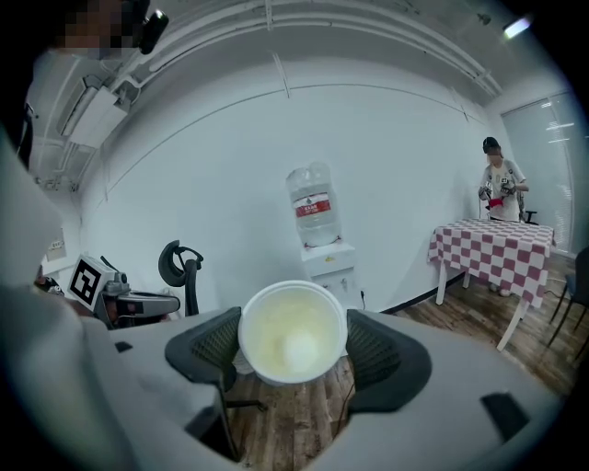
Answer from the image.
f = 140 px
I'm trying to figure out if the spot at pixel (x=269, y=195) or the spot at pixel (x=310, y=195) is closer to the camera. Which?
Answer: spot at pixel (x=310, y=195)
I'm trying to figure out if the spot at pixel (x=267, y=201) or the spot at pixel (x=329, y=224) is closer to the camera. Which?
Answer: spot at pixel (x=329, y=224)
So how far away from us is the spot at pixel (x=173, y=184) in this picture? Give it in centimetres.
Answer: 89.5
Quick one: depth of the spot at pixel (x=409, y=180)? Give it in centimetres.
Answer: 86.4
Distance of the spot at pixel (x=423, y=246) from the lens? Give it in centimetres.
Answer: 93.8
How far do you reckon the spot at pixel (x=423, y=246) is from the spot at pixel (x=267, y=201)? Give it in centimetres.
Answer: 133.1
